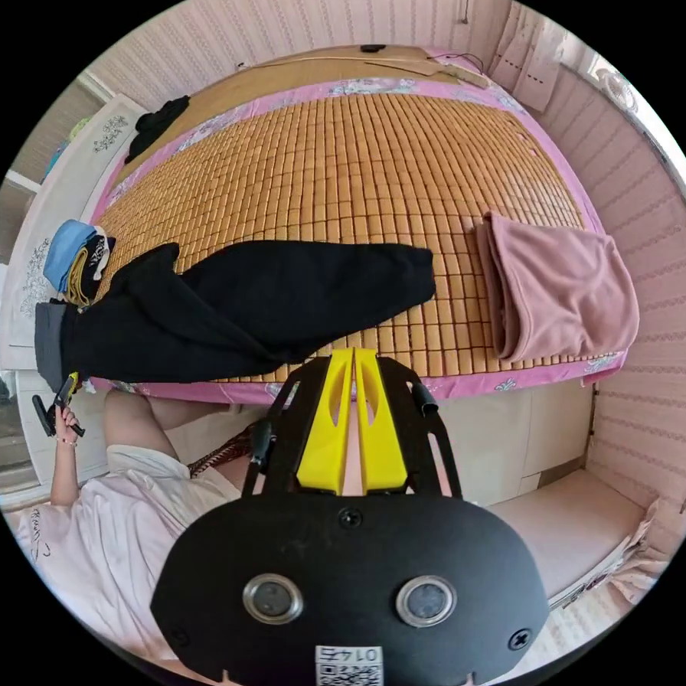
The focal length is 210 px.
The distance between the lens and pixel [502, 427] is 732 millimeters.
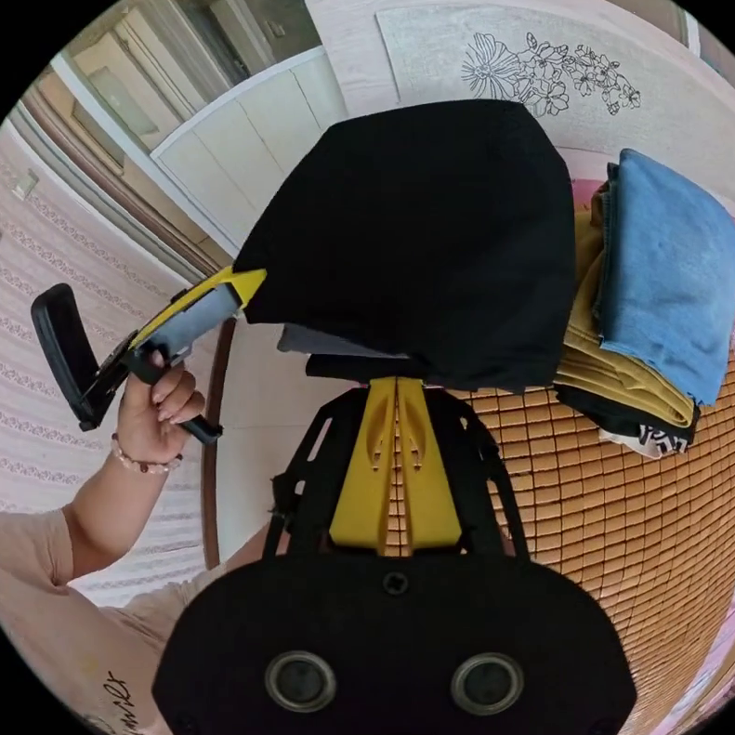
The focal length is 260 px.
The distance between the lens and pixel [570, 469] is 268 millimeters.
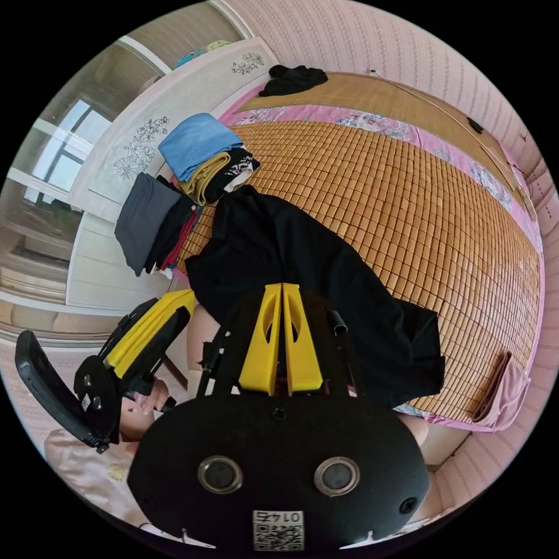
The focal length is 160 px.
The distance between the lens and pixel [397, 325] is 290 millimeters.
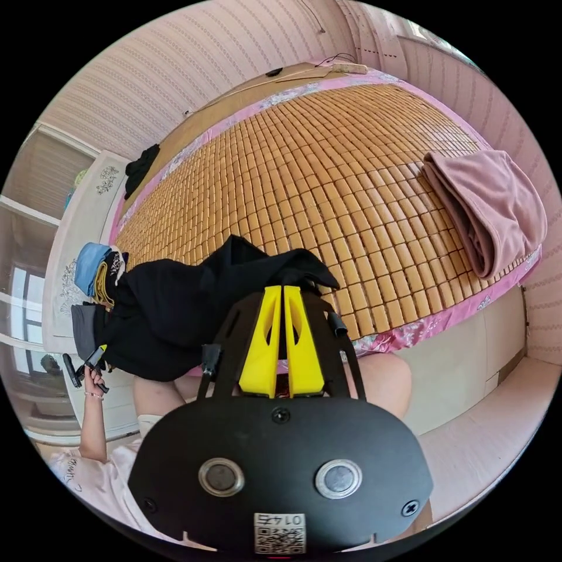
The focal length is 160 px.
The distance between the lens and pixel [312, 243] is 261 millimeters.
